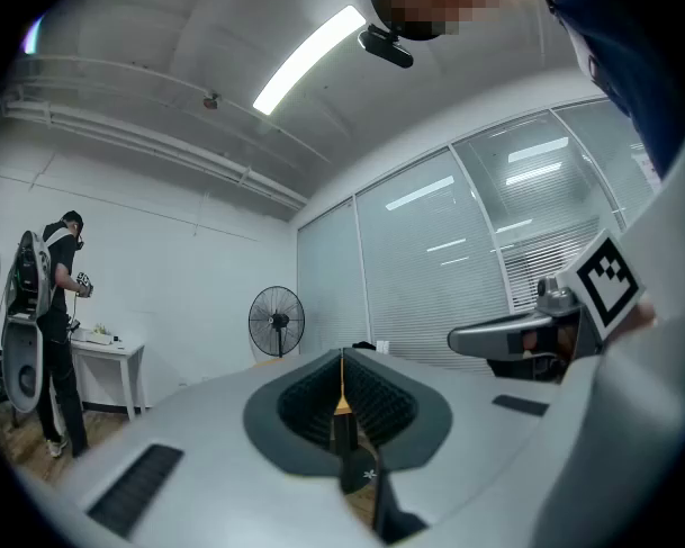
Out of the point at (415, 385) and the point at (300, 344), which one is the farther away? The point at (300, 344).
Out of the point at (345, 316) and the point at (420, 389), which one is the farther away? The point at (345, 316).
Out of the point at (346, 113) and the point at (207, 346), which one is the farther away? The point at (346, 113).
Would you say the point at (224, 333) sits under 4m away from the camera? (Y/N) Y.
